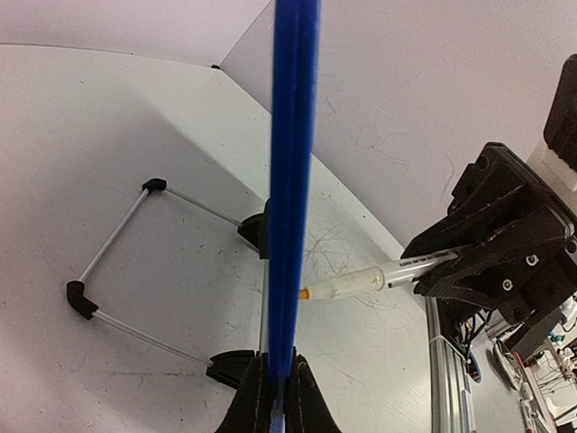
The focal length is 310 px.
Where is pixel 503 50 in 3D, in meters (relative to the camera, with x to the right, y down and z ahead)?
(0.514, -0.371, 0.513)

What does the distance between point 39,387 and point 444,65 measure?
813mm

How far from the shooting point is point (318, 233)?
1.458ft

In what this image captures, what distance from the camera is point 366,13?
0.612 m

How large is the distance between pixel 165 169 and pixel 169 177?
0.48 inches

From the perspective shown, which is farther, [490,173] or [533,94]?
[533,94]

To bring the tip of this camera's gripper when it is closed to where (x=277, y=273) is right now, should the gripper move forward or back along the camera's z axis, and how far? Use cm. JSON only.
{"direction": "back", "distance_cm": 3.2}

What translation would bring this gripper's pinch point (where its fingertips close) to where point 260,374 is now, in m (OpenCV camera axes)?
(-0.006, -0.006, -0.015)

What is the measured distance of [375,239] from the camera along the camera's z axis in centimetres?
59.2

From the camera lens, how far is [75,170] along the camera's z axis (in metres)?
0.220

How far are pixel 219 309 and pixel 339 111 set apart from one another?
1.936 feet

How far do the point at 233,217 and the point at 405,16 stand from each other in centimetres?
63.0

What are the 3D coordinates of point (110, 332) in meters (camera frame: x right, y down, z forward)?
(-0.104, 0.074, 0.158)

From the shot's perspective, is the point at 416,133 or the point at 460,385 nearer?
the point at 460,385

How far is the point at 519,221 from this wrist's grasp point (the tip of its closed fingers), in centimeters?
12.3

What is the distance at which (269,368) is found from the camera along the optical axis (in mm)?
76

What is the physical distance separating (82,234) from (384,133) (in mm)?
647

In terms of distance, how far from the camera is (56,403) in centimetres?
10.6

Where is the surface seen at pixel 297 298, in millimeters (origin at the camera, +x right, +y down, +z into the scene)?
(4, 19, 67)

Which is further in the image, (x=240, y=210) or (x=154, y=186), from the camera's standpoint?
(x=240, y=210)

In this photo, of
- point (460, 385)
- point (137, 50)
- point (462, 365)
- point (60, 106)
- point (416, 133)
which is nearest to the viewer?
point (60, 106)

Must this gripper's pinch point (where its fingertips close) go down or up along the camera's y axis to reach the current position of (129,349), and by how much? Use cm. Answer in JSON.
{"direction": "down", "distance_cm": 3.3}

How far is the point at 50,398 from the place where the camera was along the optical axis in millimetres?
105

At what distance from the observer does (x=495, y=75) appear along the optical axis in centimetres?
54.0

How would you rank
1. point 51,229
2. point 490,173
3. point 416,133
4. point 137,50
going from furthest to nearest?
point 416,133, point 137,50, point 51,229, point 490,173

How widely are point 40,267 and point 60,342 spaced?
0.051 meters

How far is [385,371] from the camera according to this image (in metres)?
0.310
